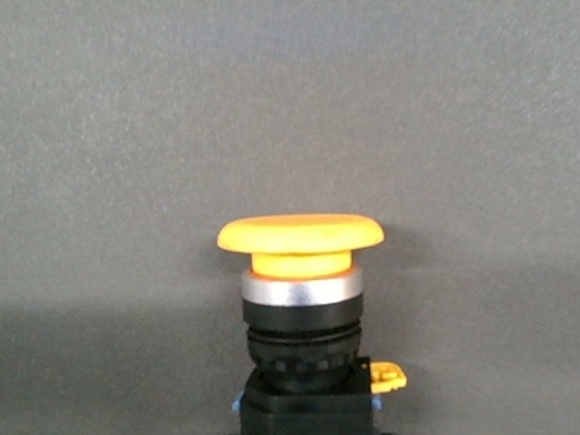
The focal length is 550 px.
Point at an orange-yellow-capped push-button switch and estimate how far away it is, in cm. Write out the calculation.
Location: (292, 245)
Opposite edges: (220, 247), (368, 247)
Size in pixels = 368 − 220 = 148 px
True size ≈ 3.6 cm
Depth = focal length × true size ÷ size in pixels = 550 × 3.6 ÷ 148 = 13.4 cm
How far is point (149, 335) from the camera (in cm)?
15.9
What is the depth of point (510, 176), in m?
0.15
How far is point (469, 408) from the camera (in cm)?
15.8
